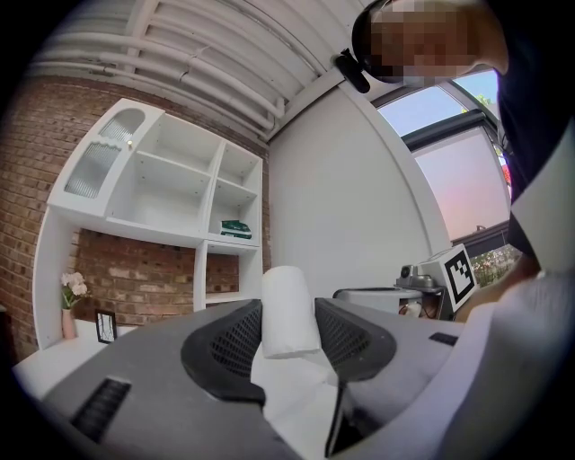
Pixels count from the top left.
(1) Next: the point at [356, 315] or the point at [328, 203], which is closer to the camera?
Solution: The point at [356, 315].
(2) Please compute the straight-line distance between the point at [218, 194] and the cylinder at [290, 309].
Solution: 856 mm.
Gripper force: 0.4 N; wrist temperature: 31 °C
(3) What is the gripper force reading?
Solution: The gripper force reading is 0.4 N.
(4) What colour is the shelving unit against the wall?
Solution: White
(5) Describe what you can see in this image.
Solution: A gripper with dark, textured fingers holds a white cylindrical object in the foreground. Behind it is a room with a white shelving unit against a brick wall, a vase of pale flowers and a small framed item. A person leans in from the right, near some windows, and pipes run across the ceiling.
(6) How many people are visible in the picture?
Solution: There is one person visible.
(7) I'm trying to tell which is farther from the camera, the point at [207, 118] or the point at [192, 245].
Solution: The point at [207, 118].
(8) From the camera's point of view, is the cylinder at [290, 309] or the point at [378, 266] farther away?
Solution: The point at [378, 266].
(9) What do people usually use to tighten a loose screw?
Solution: A screwdriver
